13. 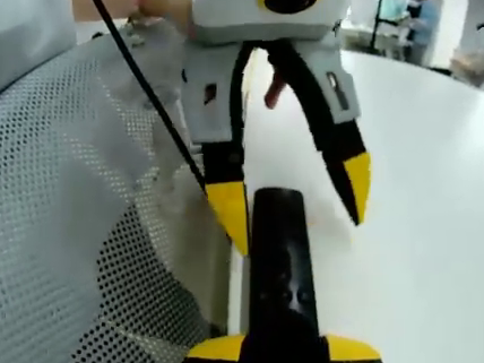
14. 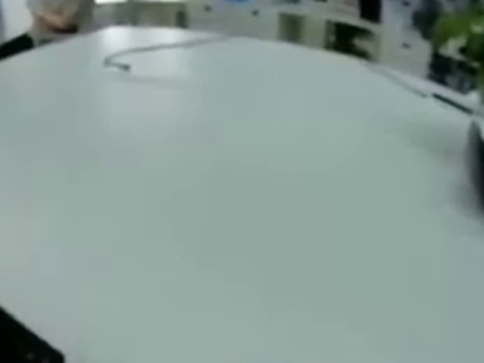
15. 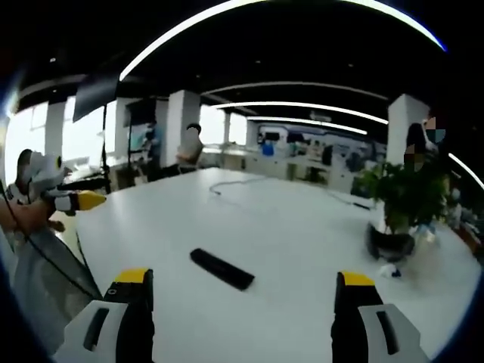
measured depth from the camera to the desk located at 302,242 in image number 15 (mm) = 411
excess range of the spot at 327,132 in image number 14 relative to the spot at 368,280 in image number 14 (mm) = 223
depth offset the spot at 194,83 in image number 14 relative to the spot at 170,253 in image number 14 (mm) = 350
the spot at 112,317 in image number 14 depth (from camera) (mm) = 199
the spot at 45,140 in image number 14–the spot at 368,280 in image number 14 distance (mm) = 387
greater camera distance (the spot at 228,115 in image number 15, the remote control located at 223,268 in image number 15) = spot at 228,115 in image number 15
